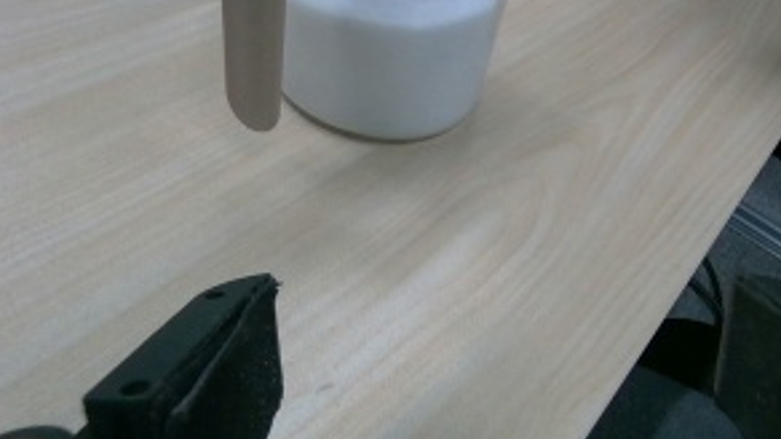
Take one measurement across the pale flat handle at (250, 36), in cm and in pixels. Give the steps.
Real size: about 1.6 cm
Edge pixels: (223, 36), (282, 36)
Size in the image = 282 - 223 = 59 px
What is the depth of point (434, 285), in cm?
17.5
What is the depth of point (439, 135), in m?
0.216
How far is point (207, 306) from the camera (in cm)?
8.5
